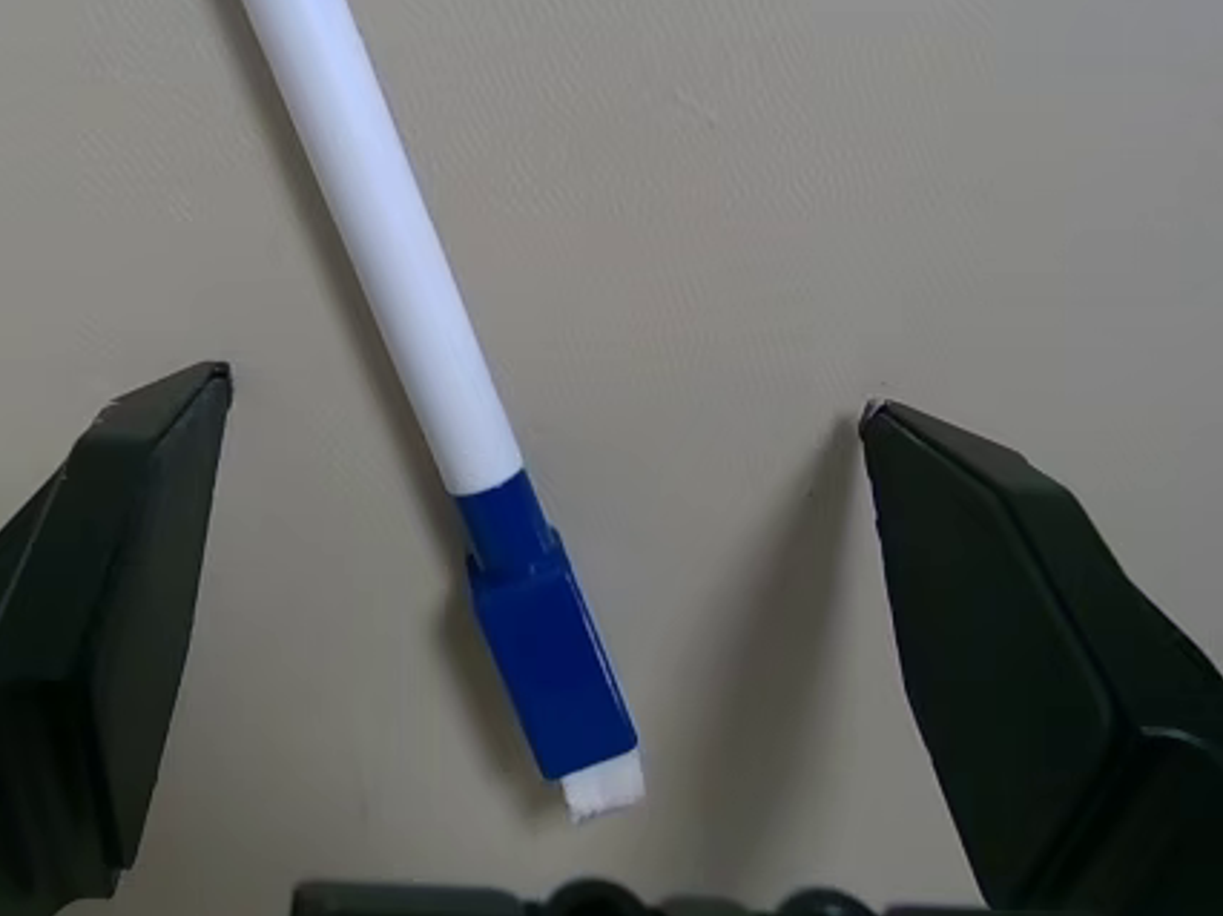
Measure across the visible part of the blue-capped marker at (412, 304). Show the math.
Actual size ≈ 1.0 cm
Edge pixels: (377, 318), (457, 287)
Size in pixels = √((457 − 377)² + (318 − 287)²) = 86 px
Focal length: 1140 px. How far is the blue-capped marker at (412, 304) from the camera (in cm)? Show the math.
Distance from the camera = focal length × actual size ÷ size in pixels = 1140 × 1.0 ÷ 86 = 13.3 cm
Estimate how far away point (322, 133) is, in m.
0.13
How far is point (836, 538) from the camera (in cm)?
15.3
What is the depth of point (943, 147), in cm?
14.1
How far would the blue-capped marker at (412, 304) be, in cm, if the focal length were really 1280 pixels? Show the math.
Distance from the camera = focal length × actual size ÷ size in pixels = 1280 × 1.0 ÷ 86 = 14.9 cm
